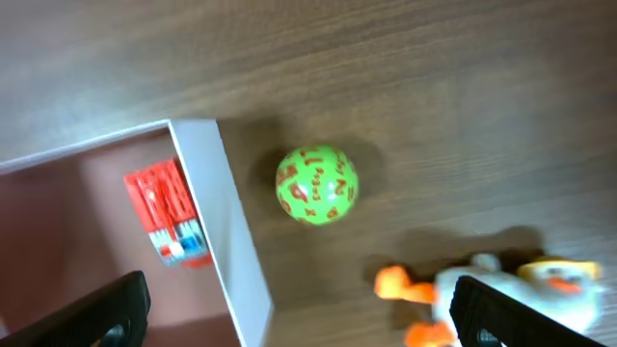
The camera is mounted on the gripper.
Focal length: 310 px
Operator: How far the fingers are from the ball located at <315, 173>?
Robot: roughly 138 mm
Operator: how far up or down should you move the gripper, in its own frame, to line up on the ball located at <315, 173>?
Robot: down by 24 mm
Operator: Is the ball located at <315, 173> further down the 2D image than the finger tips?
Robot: no
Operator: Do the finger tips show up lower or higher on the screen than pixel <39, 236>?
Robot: lower
